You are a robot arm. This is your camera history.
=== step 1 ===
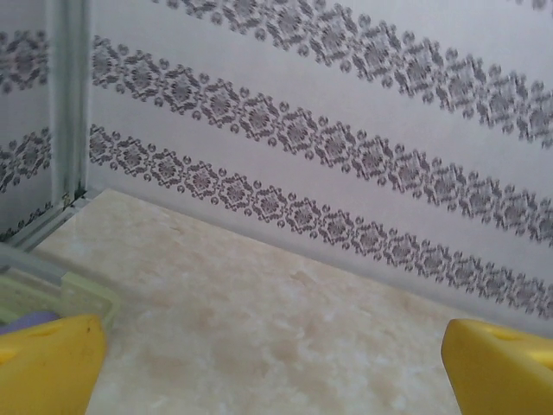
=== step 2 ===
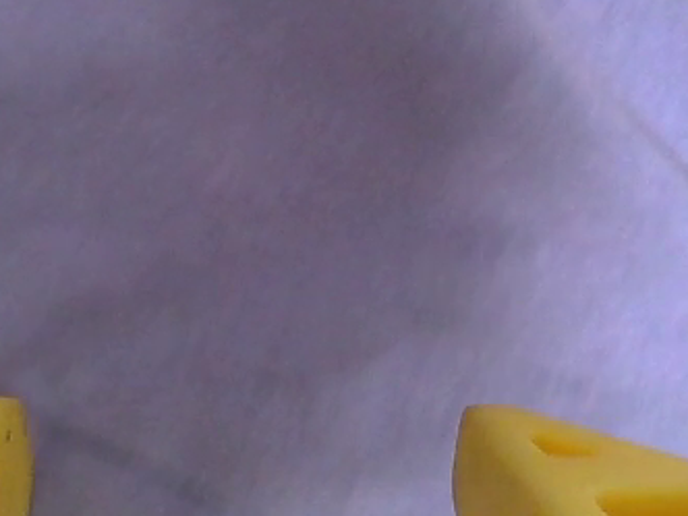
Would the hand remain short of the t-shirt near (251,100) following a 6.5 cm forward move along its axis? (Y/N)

N.

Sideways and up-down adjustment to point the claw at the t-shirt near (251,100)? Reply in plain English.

0.1 cm right and 2.8 cm up in the gripper frame.

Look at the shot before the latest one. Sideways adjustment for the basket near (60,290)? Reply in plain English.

Best guess: 21.2 cm left.

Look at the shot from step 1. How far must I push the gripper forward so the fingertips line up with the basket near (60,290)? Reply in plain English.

19.5 cm along the approach axis.

